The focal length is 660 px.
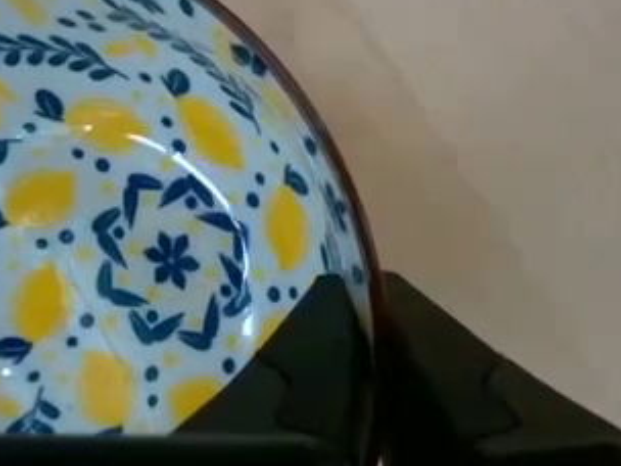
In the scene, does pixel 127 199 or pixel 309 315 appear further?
pixel 127 199

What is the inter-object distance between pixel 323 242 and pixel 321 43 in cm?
5.5

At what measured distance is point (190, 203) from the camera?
15.0 centimetres

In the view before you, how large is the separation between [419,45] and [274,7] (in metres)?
0.037

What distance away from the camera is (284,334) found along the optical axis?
0.082 meters

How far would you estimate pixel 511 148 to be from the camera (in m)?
0.150

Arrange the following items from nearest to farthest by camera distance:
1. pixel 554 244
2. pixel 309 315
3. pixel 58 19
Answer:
pixel 309 315 → pixel 58 19 → pixel 554 244

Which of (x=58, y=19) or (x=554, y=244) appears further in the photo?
(x=554, y=244)

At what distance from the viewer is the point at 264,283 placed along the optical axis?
0.475ft

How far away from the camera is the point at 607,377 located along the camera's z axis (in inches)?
5.85

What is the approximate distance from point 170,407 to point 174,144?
61 millimetres

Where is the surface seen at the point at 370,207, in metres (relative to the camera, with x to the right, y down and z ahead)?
(0.014, -0.006, 0.157)

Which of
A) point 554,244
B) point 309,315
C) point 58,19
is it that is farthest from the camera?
point 554,244

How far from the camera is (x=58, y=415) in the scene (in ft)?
0.526

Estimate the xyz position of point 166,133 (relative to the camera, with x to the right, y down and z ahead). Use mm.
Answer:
(-32, -22, 146)

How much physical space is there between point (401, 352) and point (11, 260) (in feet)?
0.375

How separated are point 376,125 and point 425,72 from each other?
0.017 m

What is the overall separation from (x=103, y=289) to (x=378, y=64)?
0.085 m

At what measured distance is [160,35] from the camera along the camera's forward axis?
125 mm

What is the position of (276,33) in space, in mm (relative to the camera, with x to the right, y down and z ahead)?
(-8, -49, 159)

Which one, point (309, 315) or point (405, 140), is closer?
point (309, 315)

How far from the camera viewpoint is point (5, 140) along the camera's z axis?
0.149 meters

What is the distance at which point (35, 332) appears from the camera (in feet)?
0.528
